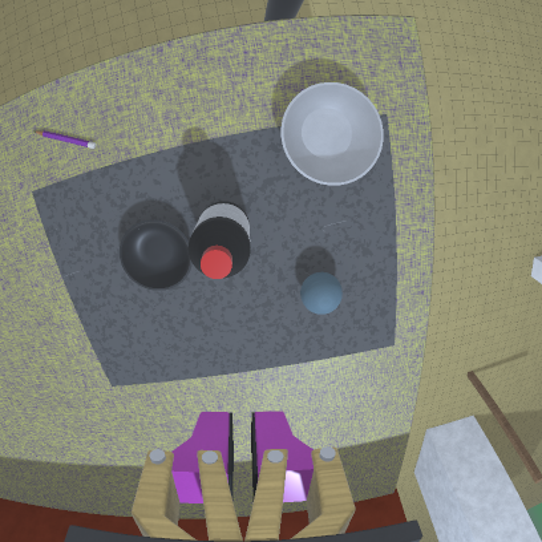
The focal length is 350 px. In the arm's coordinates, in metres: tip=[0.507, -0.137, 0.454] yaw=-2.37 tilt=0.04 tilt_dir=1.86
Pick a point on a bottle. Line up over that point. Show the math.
Bottle: at (221, 241)
Where the gripper would land: (244, 202)
Gap right in the picture ~ -0.022 m
Gap up in the picture ~ -0.014 m
Picture right, in the arm's axes = (cos(yaw), sin(yaw)) = (cos(-2.37), sin(-2.37)) = (-0.717, -0.697)
Picture up, in the arm's axes = (-sin(yaw), cos(yaw)) = (0.697, -0.717)
Move = gap right * picture right + gap up * picture up = -0.022 * (-0.717, -0.697) + (-0.014) * (0.697, -0.717) = (0.006, 0.025) m
New position = tip + move = (0.507, -0.137) + (0.006, 0.025) = (0.513, -0.112) m
Length of the move = sqrt(0.006**2 + 0.025**2) = 0.026 m
Lined up to begin with (within 0.02 m)? 0.026 >= 0.02, so no
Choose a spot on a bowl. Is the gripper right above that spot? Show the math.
Bowl: at (156, 255)
Where the gripper would land: (244, 202)
Gap right in the picture ~ -0.120 m
Gap up in the picture ~ -0.070 m
Picture right, in the arm's axes = (cos(yaw), sin(yaw)) = (cos(-2.37), sin(-2.37)) = (-0.717, -0.697)
Picture up, in the arm's axes = (-sin(yaw), cos(yaw)) = (0.697, -0.717)
Move = gap right * picture right + gap up * picture up = -0.120 * (-0.717, -0.697) + (-0.070) * (0.697, -0.717) = (0.037, 0.134) m
New position = tip + move = (0.507, -0.137) + (0.037, 0.134) = (0.544, -0.003) m
Length of the move = sqrt(0.037**2 + 0.134**2) = 0.139 m
Lined up (within 0.02 m)? 0.139 >= 0.02, so no
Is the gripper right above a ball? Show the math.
Ball: at (320, 292)
Where the gripper would land: (244, 202)
Gap right in the picture ~ 0.095 m
Gap up in the picture ~ -0.103 m
Picture right, in the arm's axes = (cos(yaw), sin(yaw)) = (cos(-2.37), sin(-2.37)) = (-0.717, -0.697)
Picture up, in the arm's axes = (-sin(yaw), cos(yaw)) = (0.697, -0.717)
Move = gap right * picture right + gap up * picture up = 0.095 * (-0.717, -0.697) + (-0.103) * (0.697, -0.717) = (-0.140, 0.008) m
New position = tip + move = (0.507, -0.137) + (-0.140, 0.008) = (0.367, -0.129) m
Length of the move = sqrt((-0.140)**2 + 0.008**2) = 0.140 m
Lined up (within 0.02 m)? 0.140 >= 0.02, so no
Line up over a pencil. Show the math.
Pencil: at (67, 138)
Where the gripper would land: (244, 202)
Gap right in the picture ~ -0.229 m
Gap up in the picture ~ 0.100 m
Picture right, in the arm's axes = (cos(yaw), sin(yaw)) = (cos(-2.37), sin(-2.37)) = (-0.717, -0.697)
Picture up, in the arm's axes = (-sin(yaw), cos(yaw)) = (0.697, -0.717)
Move = gap right * picture right + gap up * picture up = -0.229 * (-0.717, -0.697) + 0.100 * (0.697, -0.717) = (0.234, 0.088) m
New position = tip + move = (0.507, -0.137) + (0.234, 0.088) = (0.741, -0.049) m
Length of the move = sqrt(0.234**2 + 0.088**2) = 0.250 m
Lined up to begin with (within 0.02 m)? 0.250 >= 0.02, so no
